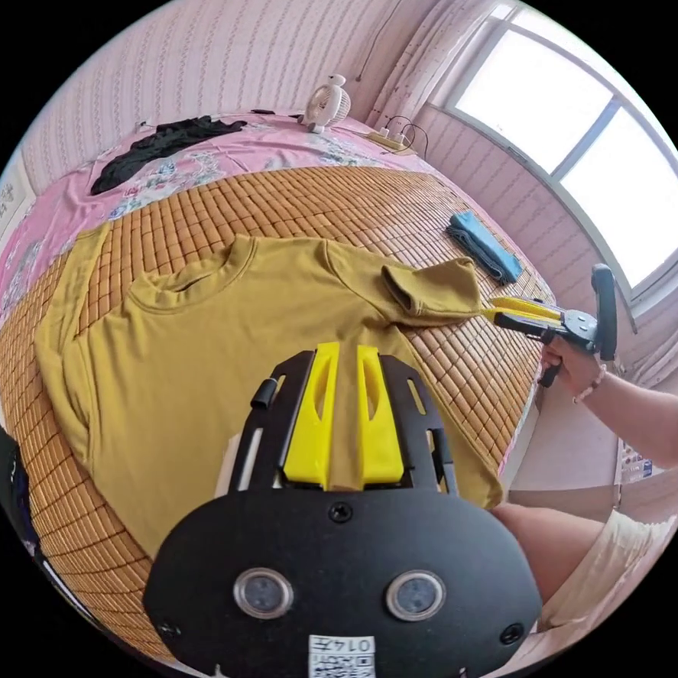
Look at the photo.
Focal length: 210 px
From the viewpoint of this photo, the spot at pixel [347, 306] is 32 centimetres away.
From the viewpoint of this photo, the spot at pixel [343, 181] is 52 centimetres away.
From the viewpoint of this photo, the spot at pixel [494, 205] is 110 centimetres away.
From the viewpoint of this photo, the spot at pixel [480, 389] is 33 centimetres away.
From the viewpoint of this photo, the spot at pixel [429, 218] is 55 centimetres away.
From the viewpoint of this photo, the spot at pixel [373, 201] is 50 centimetres away.
